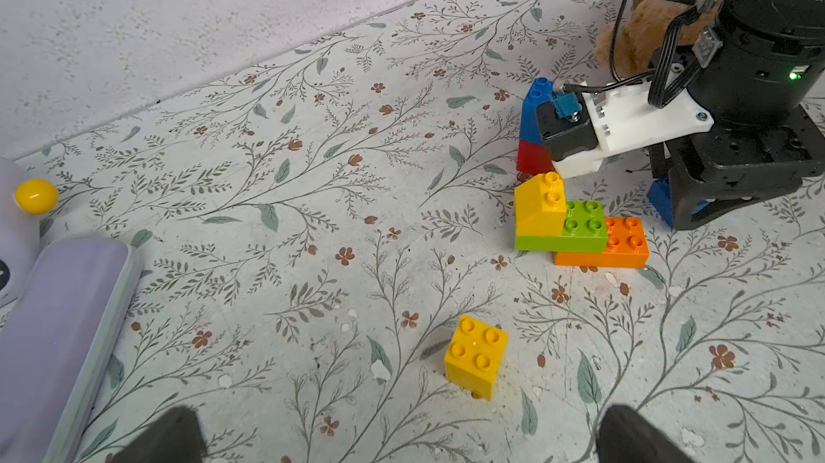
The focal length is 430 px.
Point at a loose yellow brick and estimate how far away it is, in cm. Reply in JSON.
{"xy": [476, 353], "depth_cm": 26.1}
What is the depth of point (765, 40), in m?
0.21
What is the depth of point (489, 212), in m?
0.37
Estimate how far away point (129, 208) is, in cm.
42.8
